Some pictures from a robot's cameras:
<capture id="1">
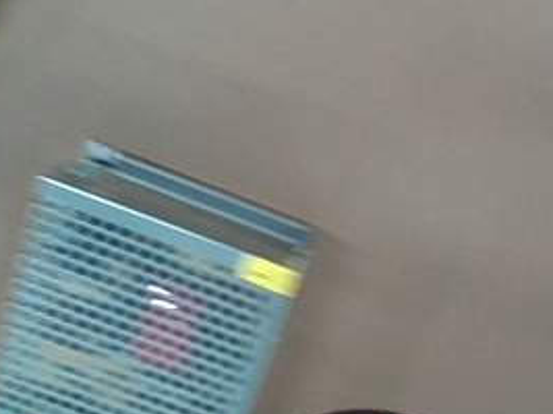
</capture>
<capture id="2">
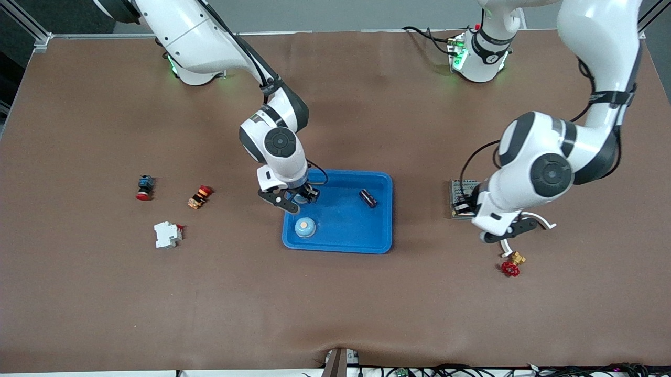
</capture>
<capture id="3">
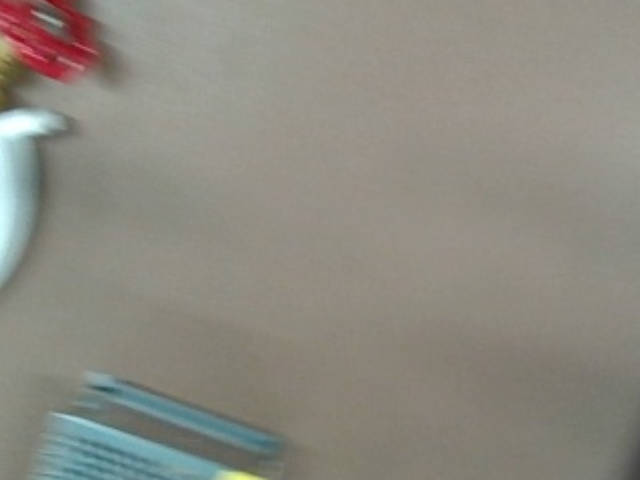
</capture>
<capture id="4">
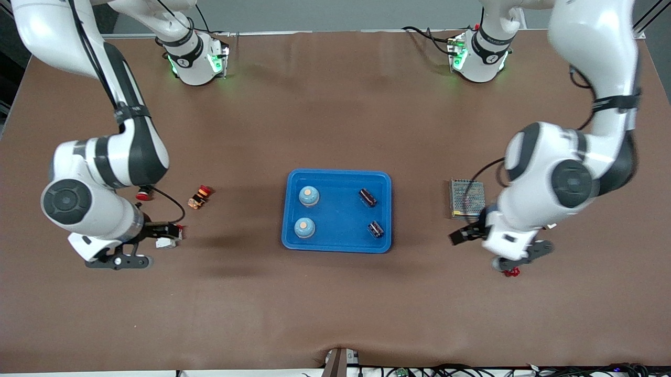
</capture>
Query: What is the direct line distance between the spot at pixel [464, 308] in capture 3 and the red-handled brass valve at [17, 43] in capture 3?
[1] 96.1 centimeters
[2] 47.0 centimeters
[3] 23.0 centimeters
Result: 3
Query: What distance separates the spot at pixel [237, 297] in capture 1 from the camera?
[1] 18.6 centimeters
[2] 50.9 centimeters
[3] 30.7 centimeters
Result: 3
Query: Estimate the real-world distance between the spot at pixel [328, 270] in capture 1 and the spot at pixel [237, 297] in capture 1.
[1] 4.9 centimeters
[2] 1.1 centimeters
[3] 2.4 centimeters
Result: 1
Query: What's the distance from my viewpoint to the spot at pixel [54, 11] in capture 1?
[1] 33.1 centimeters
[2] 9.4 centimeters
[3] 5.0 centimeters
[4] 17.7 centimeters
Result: 1
